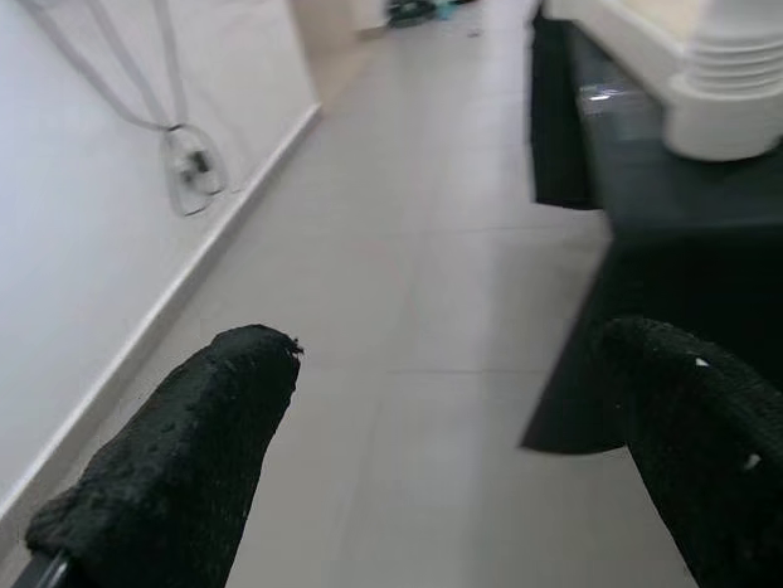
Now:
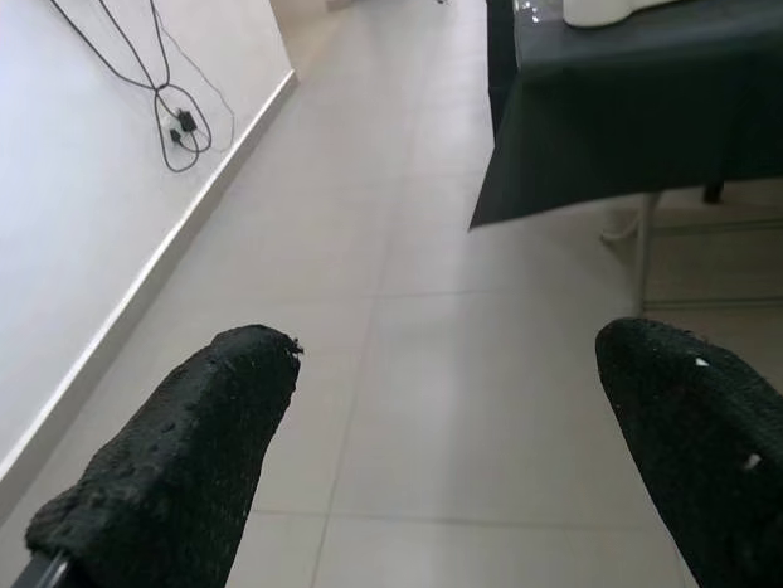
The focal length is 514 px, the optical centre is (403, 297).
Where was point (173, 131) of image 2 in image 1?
[183, 173]
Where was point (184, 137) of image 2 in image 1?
[195, 179]
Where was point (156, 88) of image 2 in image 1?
[166, 129]
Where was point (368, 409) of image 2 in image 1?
[373, 517]
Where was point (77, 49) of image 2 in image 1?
[80, 92]
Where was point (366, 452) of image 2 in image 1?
[368, 574]
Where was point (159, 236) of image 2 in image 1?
[161, 285]
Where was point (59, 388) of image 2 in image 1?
[34, 462]
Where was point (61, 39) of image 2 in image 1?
[62, 82]
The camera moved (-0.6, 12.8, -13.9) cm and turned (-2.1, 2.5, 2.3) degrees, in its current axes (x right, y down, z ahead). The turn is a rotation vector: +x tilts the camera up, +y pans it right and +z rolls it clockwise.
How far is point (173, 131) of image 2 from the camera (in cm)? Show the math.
Match in image 1: (183, 173)
Lens distortion: small
With the camera's turn undone = (183, 173) rotated by (2.1, -2.5, -2.3) degrees = (148, 160)
Parallax in y = 160 - 131 = 29 px
Pixels from centre = 160 - 297 = -137 px
Depth = (focal length × move down - pixels from centre × move ahead) / parallax = (514 × 12.8 - (-137) × (-13.9)) / 29 = (6579.2 - 1904.3) / 29 = 4674.9 / 29 = 161.2 cm
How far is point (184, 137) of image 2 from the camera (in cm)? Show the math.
Match in image 1: (195, 179)
Lens distortion: small
With the camera's turn undone = (195, 179) rotated by (2.1, -2.5, -2.3) degrees = (161, 166)
Parallax in y = 166 - 137 = 29 px
Pixels from centre = 166 - 297 = -131 px
Depth = (focal length × move down - pixels from centre × move ahead) / parallax = (514 × 12.8 - (-131) × (-13.9)) / 29 = (6579.2 - 1820.9) / 29 = 4758.3 / 29 = 164.1 cm
